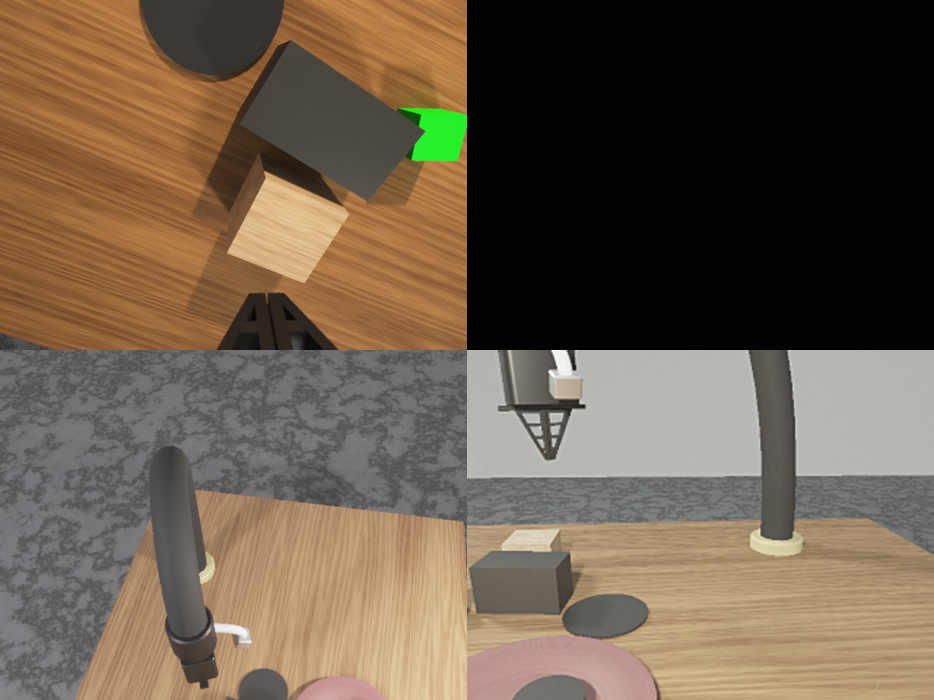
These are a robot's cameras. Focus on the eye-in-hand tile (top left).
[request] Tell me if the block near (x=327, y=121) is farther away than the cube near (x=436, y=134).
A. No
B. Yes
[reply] A. No
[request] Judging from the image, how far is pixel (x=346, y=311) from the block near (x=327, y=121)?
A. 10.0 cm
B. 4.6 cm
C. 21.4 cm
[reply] C. 21.4 cm
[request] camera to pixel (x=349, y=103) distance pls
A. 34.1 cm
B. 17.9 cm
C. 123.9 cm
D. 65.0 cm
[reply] B. 17.9 cm
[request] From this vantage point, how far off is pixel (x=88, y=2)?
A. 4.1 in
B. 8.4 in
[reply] B. 8.4 in
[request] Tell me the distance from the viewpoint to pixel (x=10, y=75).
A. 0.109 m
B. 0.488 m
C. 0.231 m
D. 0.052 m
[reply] C. 0.231 m
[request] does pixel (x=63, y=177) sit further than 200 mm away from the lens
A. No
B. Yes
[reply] B. Yes
